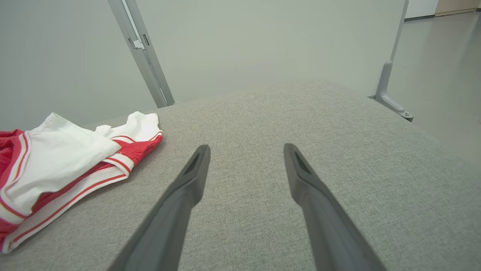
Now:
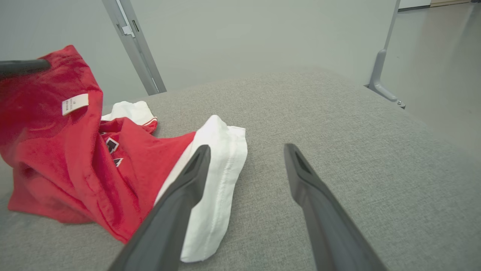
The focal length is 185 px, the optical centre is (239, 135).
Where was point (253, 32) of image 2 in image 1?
[260, 45]
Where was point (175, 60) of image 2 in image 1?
[183, 72]
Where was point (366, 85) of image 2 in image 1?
[372, 96]
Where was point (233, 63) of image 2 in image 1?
[240, 75]
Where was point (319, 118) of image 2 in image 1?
[329, 134]
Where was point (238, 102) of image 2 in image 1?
[247, 117]
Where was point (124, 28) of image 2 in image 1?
[135, 41]
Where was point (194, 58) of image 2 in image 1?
[201, 71]
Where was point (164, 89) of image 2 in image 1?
[173, 102]
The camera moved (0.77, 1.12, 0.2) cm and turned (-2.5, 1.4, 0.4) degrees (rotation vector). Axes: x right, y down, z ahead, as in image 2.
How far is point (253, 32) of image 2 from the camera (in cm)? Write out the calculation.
Same point in image 1: (260, 45)
Lens distortion: small
With the camera's turn undone = (260, 45) rotated by (2.5, -1.4, -0.4) degrees = (255, 35)
Disparity in y = 35 - 32 = 3 px, too small to triangulate
Depth ≈ 67.4 cm
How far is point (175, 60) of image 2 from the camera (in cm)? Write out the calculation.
Same point in image 1: (183, 72)
Lens distortion: small
With the camera's turn undone = (183, 72) rotated by (2.5, -1.4, -0.4) degrees = (177, 63)
Disparity in y = 63 - 60 = 3 px, too small to triangulate
Depth ≈ 68.6 cm
